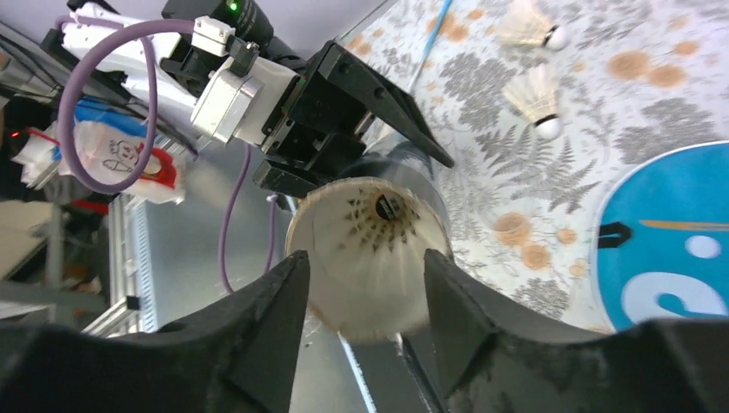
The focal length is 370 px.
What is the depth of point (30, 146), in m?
1.09
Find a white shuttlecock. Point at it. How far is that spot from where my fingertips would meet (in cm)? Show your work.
Where the fingertips would meet: pixel (366, 256), depth ≈ 14.9 cm
White shuttlecock: pixel (527, 27), depth ≈ 47.4 cm
Ahead = object depth - fingertip depth = 47.4 - 14.9 = 32.5 cm
Right of the fingertips ≈ 20.6 cm
Down from the fingertips ≈ -25.3 cm
Distance = sqrt(ahead^2 + right^2 + down^2) = sqrt(32.5^2 + 20.6^2 + (-25.3)^2) = 46.1 cm
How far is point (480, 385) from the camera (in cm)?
7.3
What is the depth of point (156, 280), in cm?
71.3
